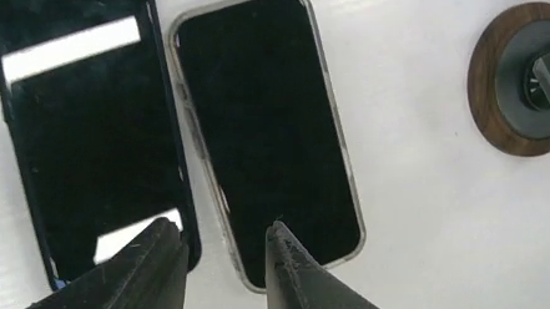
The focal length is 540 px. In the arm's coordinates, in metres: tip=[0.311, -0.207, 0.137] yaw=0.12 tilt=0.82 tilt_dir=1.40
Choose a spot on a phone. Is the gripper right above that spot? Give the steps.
Phone: at (246, 46)
Going straight down, the gripper lands at: (161, 178)
Offset right in the picture ≈ 0.042 m
Offset up in the picture ≈ 0.064 m
Picture right, in the arm's axes = (cos(yaw), sin(yaw)) = (cos(0.12), sin(0.12)) = (0.993, 0.120)
Picture up, in the arm's axes = (-sin(yaw), cos(yaw)) = (-0.120, 0.993)
Move = offset right × picture right + offset up × picture up = 0.042 × (0.993, 0.120) + 0.064 × (-0.120, 0.993) = (0.034, 0.069) m
Goal = tip + move = (0.311, -0.207) + (0.034, 0.069) = (0.345, -0.138) m
Length of the move = √(0.034² + 0.069²) = 0.077 m
Lined up (within 0.02 m)? 0.077 ≥ 0.02, so no
